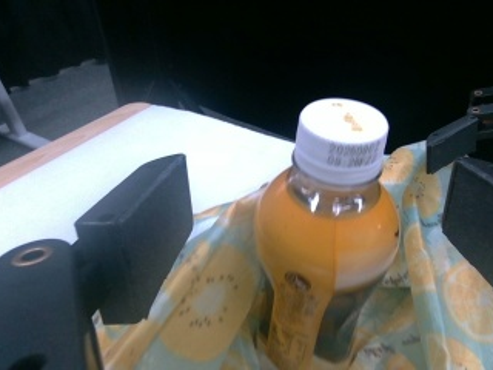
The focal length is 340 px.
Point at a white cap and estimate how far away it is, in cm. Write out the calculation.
Location: (342, 131)
Edges: (296, 134), (384, 149)
Span in the image = √((384 − 296)² + (149 − 134)²) = 89 px
Actual span ≈ 3.0 cm
Depth = focal length × actual span / span in the image = 340 × 3.0 / 89 = 11.5 cm
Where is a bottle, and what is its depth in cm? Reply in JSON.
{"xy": [325, 216], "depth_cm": 12.1}
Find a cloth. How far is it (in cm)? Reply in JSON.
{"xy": [438, 322], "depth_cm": 17.7}
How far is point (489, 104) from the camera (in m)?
0.22
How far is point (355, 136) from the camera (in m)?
0.11
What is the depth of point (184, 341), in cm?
13.6
